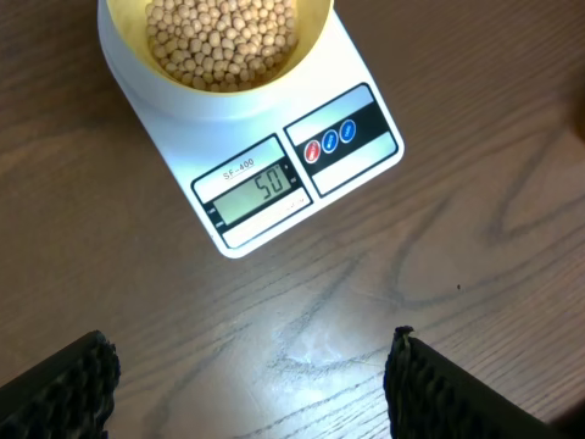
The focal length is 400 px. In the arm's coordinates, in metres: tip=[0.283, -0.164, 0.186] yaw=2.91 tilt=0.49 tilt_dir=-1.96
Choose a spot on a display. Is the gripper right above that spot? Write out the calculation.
Display: pixel (267, 184)
Where the gripper would land: (231, 273)
Error right in the picture ~ 0.023 m
Error up in the picture ~ 0.063 m
Picture right, in the arm's axes = (cos(yaw), sin(yaw)) = (cos(2.91), sin(2.91)) = (-0.973, 0.230)
Picture up, in the arm's axes = (-sin(yaw), cos(yaw)) = (-0.230, -0.973)
Move = error right * picture right + error up * picture up = 0.023 * (-0.973, 0.230) + 0.063 * (-0.230, -0.973) = (-0.037, -0.056) m
Goal = tip + move = (0.283, -0.164) + (-0.037, -0.056) = (0.246, -0.220) m
Distance to move = sqrt((-0.037)**2 + (-0.056)**2) = 0.067 m
Lined up (within 0.02 m)? 0.067 >= 0.02, so no
